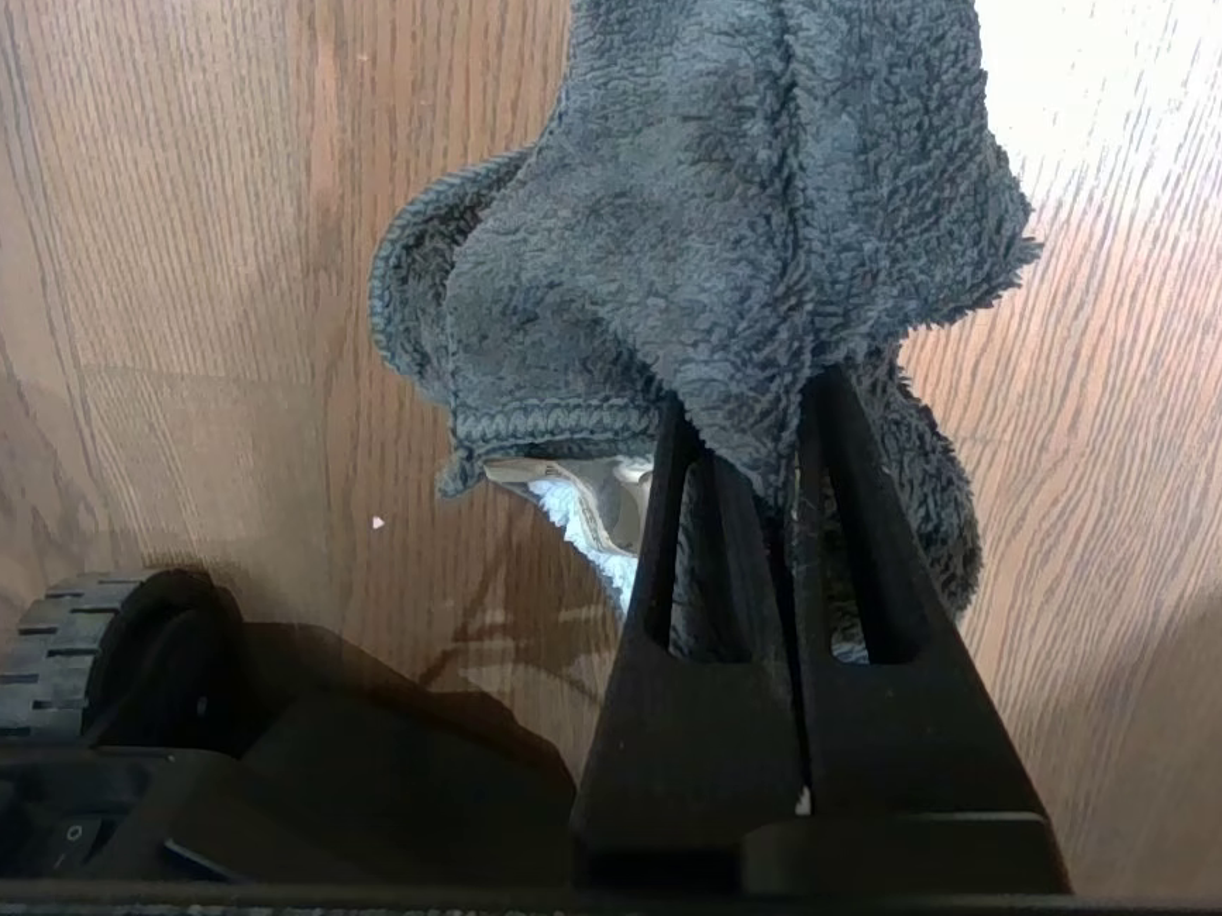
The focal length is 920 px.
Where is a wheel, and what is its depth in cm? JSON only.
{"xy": [78, 653], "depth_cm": 44.5}
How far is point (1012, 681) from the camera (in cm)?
54.6
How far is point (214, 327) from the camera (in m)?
0.481
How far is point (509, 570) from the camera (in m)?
0.531
